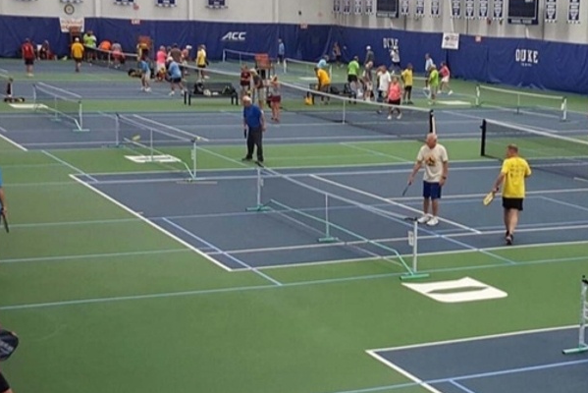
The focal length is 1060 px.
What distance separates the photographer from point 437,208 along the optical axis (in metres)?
21.1

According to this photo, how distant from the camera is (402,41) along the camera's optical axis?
66981 millimetres

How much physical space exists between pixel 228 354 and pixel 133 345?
126 cm

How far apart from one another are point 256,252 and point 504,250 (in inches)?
173

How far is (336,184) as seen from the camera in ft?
83.3

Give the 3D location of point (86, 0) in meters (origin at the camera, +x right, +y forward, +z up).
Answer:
(-13.06, 68.46, 12.45)

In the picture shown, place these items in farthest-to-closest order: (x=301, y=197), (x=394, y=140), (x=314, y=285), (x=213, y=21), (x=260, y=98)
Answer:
(x=213, y=21), (x=260, y=98), (x=394, y=140), (x=301, y=197), (x=314, y=285)

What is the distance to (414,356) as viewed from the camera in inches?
515

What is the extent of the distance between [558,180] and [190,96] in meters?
22.0

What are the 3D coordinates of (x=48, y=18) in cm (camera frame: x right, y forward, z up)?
(-1525, 6783, 1118)

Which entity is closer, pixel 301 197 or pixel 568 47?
pixel 301 197

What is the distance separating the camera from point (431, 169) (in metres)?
20.1

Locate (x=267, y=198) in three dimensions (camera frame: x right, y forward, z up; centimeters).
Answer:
(-56, 2311, -5)

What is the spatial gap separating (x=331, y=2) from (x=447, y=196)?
53828 mm

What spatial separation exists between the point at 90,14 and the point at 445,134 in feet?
128

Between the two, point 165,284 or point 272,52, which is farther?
point 272,52

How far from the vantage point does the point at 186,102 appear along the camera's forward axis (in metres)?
43.8

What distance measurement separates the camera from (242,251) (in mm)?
18580

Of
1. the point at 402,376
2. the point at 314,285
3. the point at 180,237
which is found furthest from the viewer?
the point at 180,237

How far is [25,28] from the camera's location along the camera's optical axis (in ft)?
221

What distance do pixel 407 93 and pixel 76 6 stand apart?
3022 centimetres

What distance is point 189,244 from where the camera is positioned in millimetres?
19107

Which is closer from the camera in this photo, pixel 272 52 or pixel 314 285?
pixel 314 285
